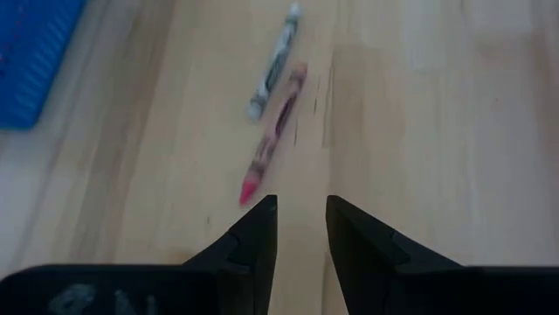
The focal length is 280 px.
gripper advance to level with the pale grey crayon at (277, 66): 9.0 centimeters
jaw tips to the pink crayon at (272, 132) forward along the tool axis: 6.8 centimeters
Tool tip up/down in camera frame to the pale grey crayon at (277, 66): Up
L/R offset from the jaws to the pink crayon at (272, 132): Left: 1.5 centimeters
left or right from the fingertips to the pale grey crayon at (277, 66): Left
